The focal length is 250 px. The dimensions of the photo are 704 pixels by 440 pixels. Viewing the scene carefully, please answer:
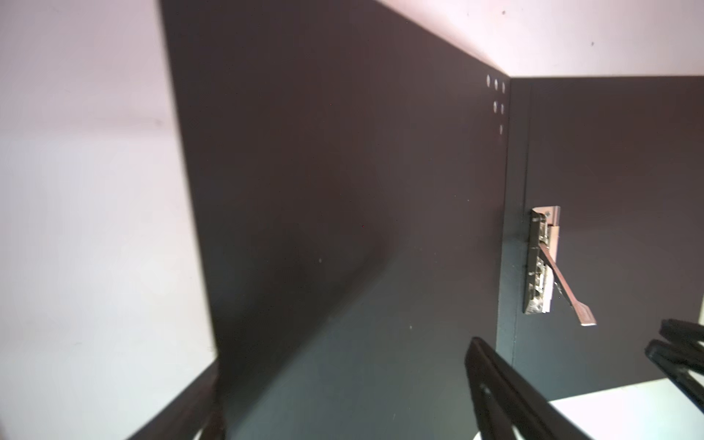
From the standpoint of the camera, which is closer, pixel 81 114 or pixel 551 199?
pixel 81 114

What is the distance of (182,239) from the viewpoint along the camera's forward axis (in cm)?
18.7

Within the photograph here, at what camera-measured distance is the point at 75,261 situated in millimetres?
179

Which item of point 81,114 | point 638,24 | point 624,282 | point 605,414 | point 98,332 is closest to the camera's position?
point 81,114

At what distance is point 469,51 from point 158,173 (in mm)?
248

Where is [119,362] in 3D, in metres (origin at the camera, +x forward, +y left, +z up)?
(0.196, 0.187, -0.109)

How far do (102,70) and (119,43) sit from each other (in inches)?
0.79

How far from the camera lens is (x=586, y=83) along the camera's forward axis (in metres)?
0.211

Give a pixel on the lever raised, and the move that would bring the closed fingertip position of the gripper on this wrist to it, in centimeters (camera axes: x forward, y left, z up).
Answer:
(563,281), offset (13.3, -19.5, -0.5)

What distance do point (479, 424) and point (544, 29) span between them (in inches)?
10.36

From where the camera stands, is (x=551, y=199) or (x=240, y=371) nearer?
(x=240, y=371)

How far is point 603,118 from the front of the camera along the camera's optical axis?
219 millimetres

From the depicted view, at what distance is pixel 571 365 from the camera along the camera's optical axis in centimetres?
26.3

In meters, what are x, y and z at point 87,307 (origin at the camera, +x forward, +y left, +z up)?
(0.185, 0.201, -0.064)

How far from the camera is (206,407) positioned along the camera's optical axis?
6.9cm

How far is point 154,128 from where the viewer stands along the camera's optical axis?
0.564 feet

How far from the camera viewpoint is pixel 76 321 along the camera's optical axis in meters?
0.186

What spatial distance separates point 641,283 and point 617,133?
15.4 centimetres
